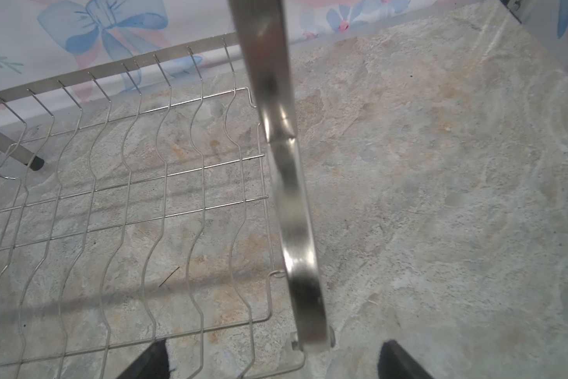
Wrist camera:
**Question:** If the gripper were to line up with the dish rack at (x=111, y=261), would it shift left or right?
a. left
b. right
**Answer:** a

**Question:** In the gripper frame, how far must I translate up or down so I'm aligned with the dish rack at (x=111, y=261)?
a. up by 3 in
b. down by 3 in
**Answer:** b

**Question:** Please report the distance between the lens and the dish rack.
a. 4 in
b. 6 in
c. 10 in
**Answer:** c

